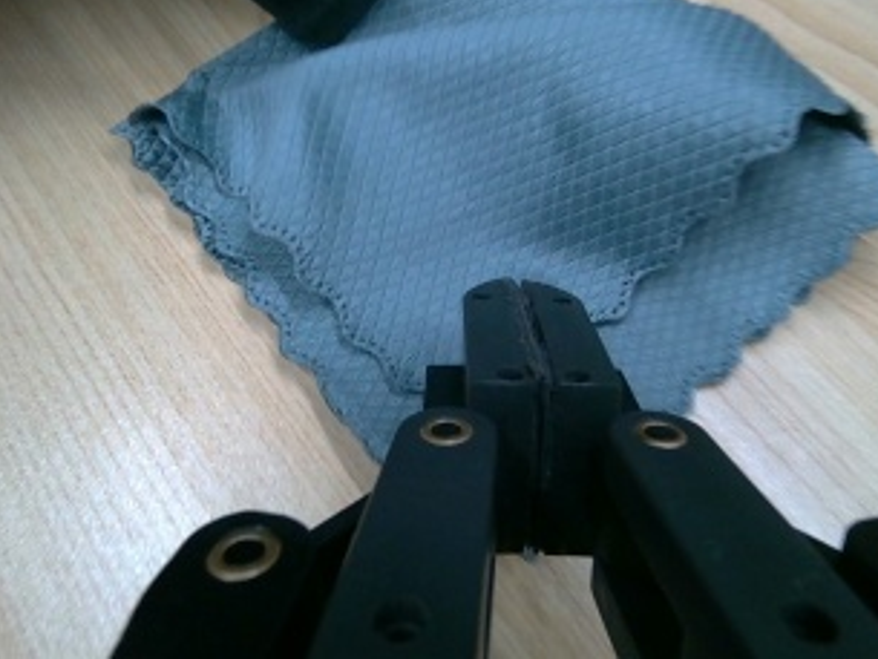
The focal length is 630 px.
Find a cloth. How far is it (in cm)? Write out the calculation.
Location: (490, 142)
Edges: (287, 356), (730, 11)
Span in the image = sqrt((730 - 287)^2 + (356 - 11)^2) = 561 px
Actual span ≈ 10.3 cm
Distance from the camera = focal length * actual span / span in the image = 630 * 10.3 / 561 = 11.6 cm
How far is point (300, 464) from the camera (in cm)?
11.1
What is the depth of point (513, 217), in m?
0.114
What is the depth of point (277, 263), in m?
0.121
